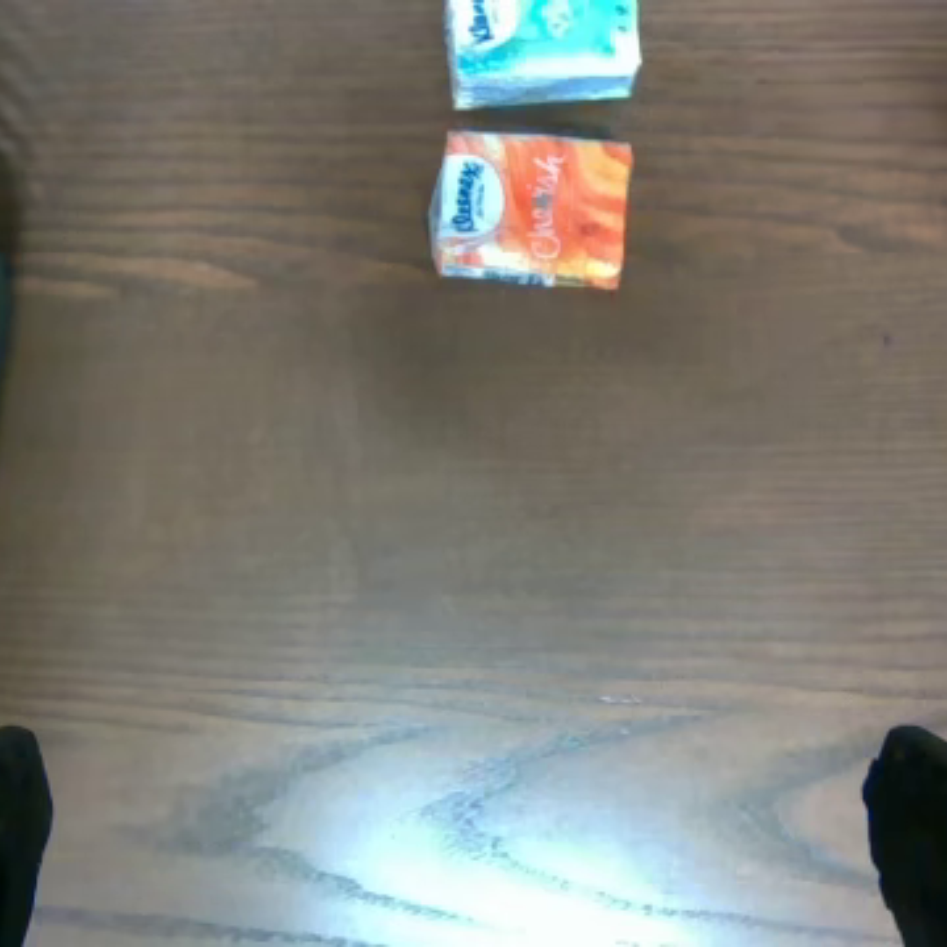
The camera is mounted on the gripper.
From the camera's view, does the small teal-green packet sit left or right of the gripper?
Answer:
right
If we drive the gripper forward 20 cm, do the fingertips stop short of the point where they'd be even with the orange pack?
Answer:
yes
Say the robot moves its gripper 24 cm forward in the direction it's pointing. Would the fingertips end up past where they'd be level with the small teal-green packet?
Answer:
no
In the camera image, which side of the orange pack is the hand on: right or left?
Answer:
left
